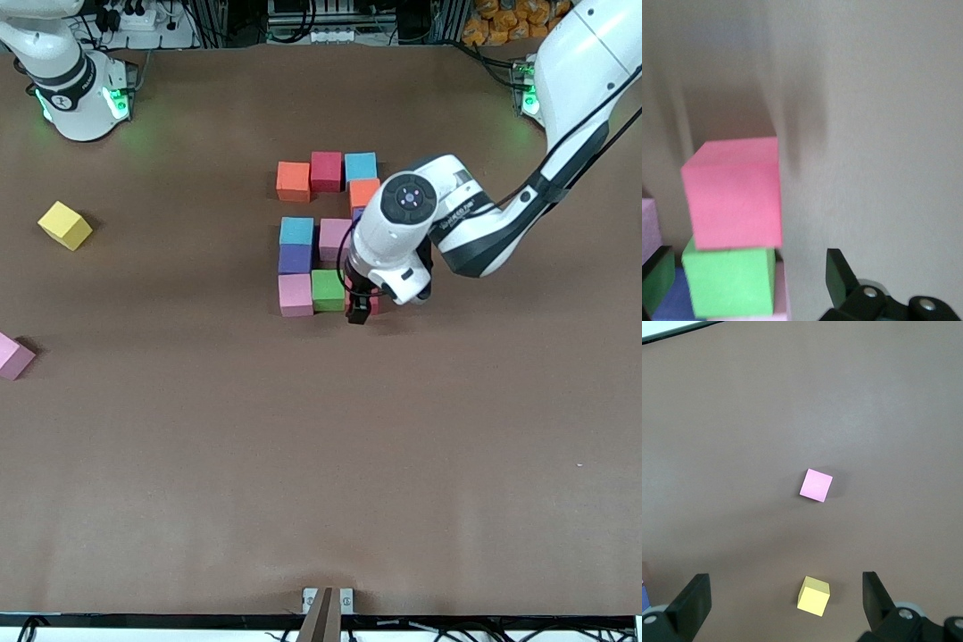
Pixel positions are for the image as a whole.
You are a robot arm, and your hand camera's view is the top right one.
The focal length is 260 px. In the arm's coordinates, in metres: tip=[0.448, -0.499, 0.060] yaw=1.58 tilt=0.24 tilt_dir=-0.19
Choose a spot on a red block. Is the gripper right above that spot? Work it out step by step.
Red block: pixel (733, 193)
Spot straight below the gripper: (752, 253)
Offset right in the picture ≈ -0.009 m
Offset up in the picture ≈ 0.045 m
Picture right, in the arm's axes = (cos(yaw), sin(yaw)) = (cos(1.58), sin(1.58)) = (-0.009, 1.000)
Picture up, in the arm's axes = (-sin(yaw), cos(yaw)) = (-1.000, -0.009)
Move = offset right × picture right + offset up × picture up = -0.009 × (-0.009, 1.000) + 0.045 × (-1.000, -0.009) = (-0.045, -0.009) m
Goal = tip + move = (0.448, -0.499) + (-0.045, -0.009) = (0.403, -0.508) m
Distance to move = √((-0.045)² + (-0.009)²) = 0.046 m
Lined up (within 0.02 m)? 0.046 ≥ 0.02, so no
